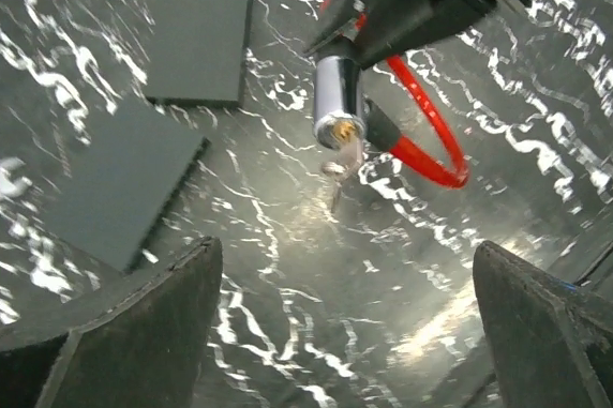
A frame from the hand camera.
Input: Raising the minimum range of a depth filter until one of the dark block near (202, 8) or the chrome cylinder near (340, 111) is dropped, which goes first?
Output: the chrome cylinder
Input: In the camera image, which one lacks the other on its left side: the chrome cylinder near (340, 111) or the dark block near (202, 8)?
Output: the dark block
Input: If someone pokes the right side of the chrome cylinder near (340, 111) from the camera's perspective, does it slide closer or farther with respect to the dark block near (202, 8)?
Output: closer
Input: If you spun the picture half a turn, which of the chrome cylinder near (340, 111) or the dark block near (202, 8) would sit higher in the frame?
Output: the chrome cylinder
